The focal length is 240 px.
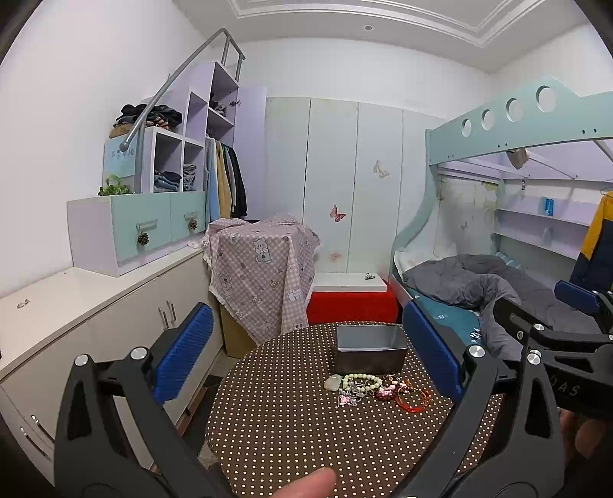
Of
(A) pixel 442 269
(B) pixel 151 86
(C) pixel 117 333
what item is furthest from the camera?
(A) pixel 442 269

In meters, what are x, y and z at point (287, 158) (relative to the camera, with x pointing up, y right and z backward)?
(0.622, -0.164, -1.810)

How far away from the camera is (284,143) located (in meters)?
1.788

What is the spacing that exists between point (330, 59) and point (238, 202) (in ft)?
4.850

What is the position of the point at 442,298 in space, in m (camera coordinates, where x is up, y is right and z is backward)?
(-0.382, 0.832, -1.260)

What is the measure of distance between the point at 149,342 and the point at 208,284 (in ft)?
1.814

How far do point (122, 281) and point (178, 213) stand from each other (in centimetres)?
50.1

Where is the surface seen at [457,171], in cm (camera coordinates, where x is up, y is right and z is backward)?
(57.7, 131.7, -172.9)

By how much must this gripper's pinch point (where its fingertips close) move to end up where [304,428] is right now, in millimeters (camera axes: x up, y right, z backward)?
(-262, -6, -146)

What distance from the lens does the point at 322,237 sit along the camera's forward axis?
6.297 feet

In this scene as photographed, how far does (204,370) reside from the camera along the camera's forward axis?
3.535ft

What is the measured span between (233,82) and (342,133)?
976 mm

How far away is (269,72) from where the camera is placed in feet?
5.490

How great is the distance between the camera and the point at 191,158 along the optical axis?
124.8 centimetres

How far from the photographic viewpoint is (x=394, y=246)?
6.199 ft

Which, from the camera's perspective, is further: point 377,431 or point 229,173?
point 229,173

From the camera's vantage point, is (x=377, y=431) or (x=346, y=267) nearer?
(x=377, y=431)

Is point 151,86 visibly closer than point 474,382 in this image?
No

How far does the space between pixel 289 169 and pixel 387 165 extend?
803 millimetres

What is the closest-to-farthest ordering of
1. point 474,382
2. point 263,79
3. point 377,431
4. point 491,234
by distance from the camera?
point 474,382
point 377,431
point 263,79
point 491,234

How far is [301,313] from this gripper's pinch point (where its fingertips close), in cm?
110.0

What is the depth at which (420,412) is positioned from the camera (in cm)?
28.7

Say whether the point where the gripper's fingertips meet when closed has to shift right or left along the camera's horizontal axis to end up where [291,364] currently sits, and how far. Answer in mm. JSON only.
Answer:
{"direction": "left", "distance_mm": 34}

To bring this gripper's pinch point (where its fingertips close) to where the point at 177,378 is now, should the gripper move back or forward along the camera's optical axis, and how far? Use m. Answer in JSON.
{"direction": "back", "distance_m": 0.060}

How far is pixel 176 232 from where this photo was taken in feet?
3.385

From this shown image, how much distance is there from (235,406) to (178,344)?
0.344 metres

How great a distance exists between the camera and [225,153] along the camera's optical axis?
146.5cm
